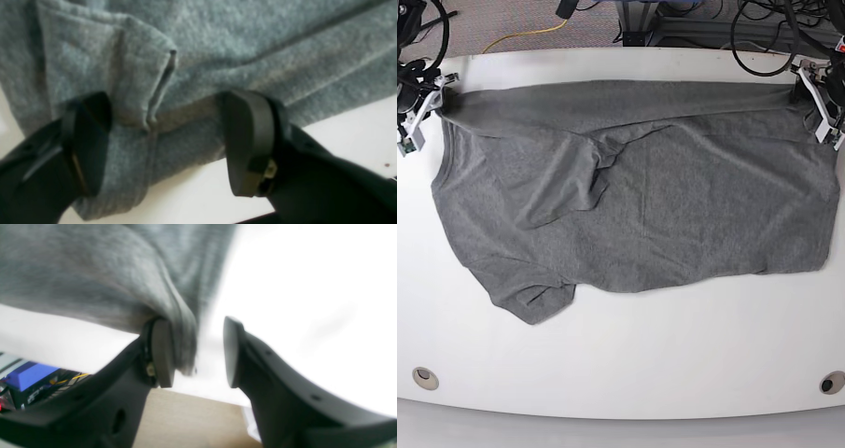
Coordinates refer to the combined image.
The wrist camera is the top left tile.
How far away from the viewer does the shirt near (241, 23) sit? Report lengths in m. 0.119 meters.
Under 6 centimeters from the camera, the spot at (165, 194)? No.
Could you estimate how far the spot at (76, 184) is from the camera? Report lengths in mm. 82 millimeters.
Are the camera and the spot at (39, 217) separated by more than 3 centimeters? Yes.
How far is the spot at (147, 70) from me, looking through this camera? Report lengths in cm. 10.2 centimeters.
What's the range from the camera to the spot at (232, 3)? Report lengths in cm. 11.5 centimeters.
